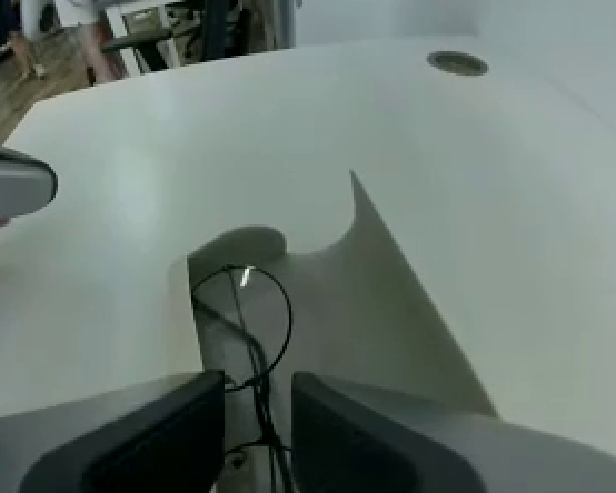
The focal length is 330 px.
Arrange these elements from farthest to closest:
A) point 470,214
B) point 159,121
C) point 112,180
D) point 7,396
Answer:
1. point 159,121
2. point 112,180
3. point 470,214
4. point 7,396

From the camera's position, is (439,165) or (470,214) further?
(439,165)

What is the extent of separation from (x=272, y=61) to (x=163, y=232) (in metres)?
0.268

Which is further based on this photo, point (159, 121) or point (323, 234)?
point (159, 121)

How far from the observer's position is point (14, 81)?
2298 mm

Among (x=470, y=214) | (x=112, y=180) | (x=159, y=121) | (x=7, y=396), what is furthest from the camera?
(x=159, y=121)

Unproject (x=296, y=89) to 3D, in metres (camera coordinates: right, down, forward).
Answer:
(-0.009, -0.155, 0.310)

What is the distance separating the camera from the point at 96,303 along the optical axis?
0.166 m

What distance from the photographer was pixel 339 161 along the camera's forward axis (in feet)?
0.781

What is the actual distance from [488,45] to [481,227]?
1.094ft

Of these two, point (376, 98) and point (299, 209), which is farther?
point (376, 98)

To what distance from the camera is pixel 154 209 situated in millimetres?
211

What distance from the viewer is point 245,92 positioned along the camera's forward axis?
1.019ft

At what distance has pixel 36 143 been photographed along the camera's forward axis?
0.273 metres

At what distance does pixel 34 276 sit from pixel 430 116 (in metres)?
0.329

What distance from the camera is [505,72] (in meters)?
0.330

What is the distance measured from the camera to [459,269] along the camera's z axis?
0.587ft

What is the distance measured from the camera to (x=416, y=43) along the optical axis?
38.1 centimetres

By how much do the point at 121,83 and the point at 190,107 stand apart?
0.142 m

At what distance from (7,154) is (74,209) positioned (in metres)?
0.082

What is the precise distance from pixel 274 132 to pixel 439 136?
0.134 meters

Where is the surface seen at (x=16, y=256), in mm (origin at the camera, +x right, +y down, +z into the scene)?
(-203, 11, 184)

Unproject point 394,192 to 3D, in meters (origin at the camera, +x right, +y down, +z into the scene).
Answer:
(0.057, -0.035, 0.217)
